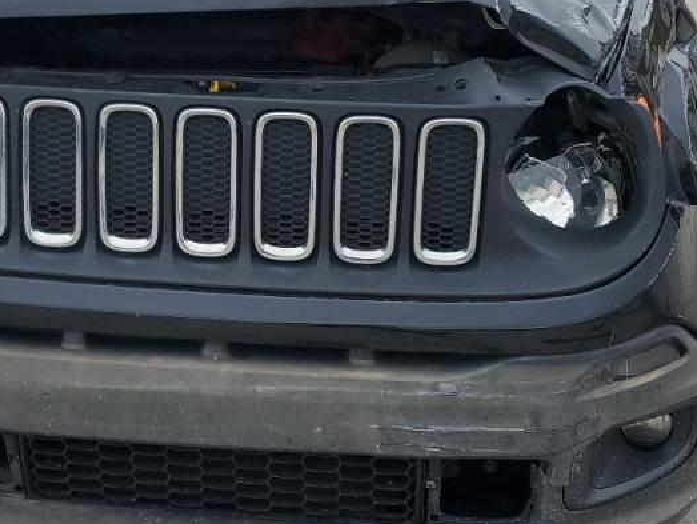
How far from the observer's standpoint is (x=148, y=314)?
6.70 feet

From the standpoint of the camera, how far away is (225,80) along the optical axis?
206cm

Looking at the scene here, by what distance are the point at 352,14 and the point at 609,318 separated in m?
0.62

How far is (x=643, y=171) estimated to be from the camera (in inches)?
82.9

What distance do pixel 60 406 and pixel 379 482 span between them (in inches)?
21.1

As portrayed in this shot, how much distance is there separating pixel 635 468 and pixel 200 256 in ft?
2.67

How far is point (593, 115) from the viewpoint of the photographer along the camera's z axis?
2.11 metres

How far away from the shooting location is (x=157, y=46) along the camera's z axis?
2092 mm

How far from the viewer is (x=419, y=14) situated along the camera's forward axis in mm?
2085

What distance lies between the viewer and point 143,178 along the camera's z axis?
2076 millimetres

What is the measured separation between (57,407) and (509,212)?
776mm

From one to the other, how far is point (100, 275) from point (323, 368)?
379mm

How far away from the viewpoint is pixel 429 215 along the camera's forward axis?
2061mm

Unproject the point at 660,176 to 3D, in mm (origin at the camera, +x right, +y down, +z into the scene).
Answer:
(490, -135, 2108)

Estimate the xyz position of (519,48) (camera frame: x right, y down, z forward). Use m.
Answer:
(0.27, -0.34, 2.10)

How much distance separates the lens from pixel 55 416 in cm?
211

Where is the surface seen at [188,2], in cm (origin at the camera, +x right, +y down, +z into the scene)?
(-24, -40, 199)

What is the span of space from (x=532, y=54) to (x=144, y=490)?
0.97 metres
